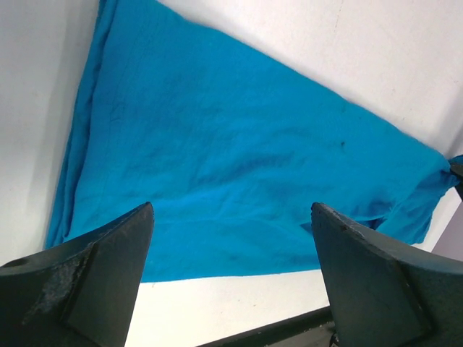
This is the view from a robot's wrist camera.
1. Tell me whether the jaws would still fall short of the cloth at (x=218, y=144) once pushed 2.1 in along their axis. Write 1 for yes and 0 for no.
1
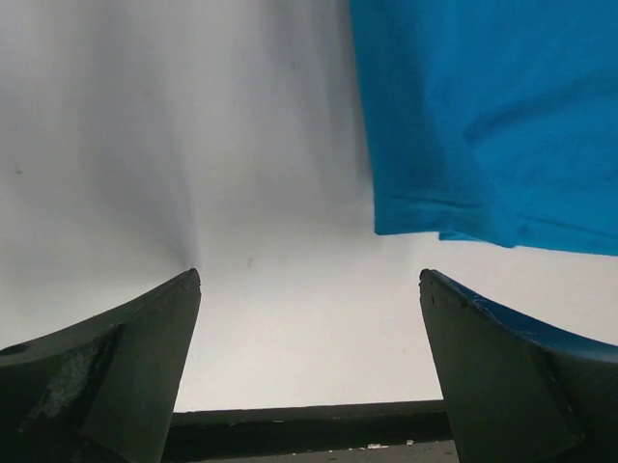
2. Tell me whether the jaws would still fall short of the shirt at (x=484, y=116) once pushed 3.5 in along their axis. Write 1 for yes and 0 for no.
0
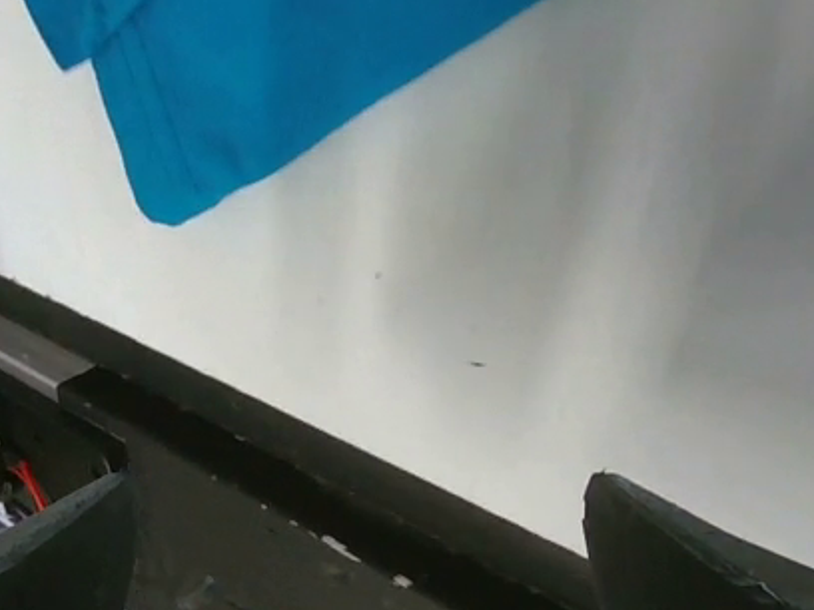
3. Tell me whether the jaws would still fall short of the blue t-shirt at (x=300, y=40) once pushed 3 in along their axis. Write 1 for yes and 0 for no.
1
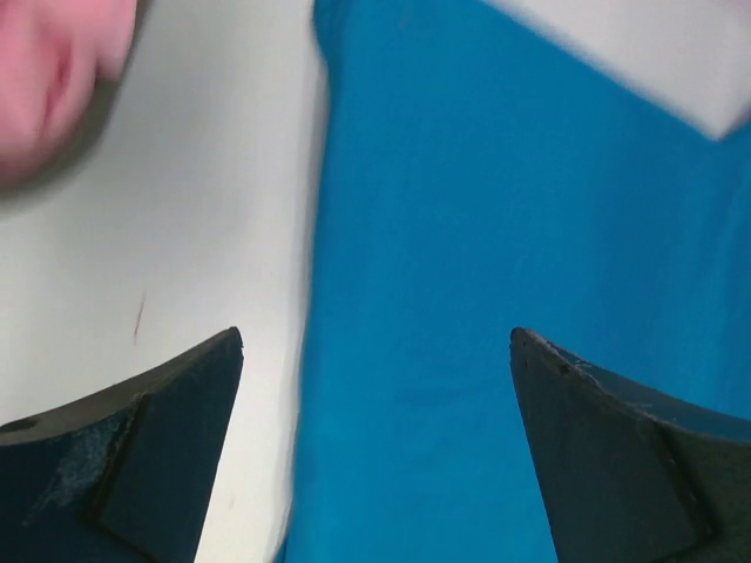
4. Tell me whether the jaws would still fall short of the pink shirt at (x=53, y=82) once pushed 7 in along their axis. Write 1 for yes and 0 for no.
0
